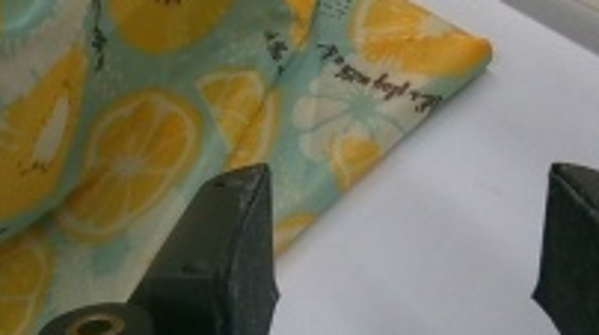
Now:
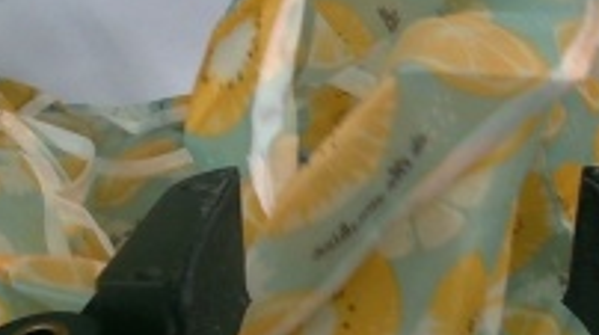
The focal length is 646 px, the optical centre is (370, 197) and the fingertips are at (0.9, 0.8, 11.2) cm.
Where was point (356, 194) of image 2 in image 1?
out of view
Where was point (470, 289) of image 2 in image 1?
out of view
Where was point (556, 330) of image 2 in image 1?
[259, 84]
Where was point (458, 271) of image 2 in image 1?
out of view
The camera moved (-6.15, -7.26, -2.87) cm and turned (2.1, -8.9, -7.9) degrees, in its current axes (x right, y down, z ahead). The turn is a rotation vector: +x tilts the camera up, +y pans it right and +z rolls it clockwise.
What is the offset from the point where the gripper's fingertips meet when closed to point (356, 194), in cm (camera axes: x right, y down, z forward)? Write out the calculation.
Same point in image 1: out of view, so can't triangulate
Depth by eye ≈ 14.0 cm
Right of the camera = (x - centre x) * depth / focal length = (356 - 370) * 14.0 / 646 = -0.3 cm
Down from the camera = (y - centre y) * depth / focal length = (194 - 197) * 14.0 / 646 = -0.1 cm
From the fingertips = (right, down, depth) - fingertips = (-0.3, -0.1, 14.0) - (0.9, 0.8, 11.2) = (-1.2, -0.9, 2.8) cm
Between the fingers? no
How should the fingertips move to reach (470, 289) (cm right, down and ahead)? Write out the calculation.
Same point in image 1: out of view, so can't triangulate
Depth by eye ≈ 14.9 cm
Right of the camera = (x - centre x) * depth / focal length = (470 - 370) * 14.9 / 646 = 2.3 cm
Down from the camera = (y - centre y) * depth / focal length = (289 - 197) * 14.9 / 646 = 2.1 cm
From the fingertips = (right, down, depth) - fingertips = (2.3, 2.1, 14.9) - (0.9, 0.8, 11.2) = (1.4, 1.3, 3.7) cm
Between the fingers? no
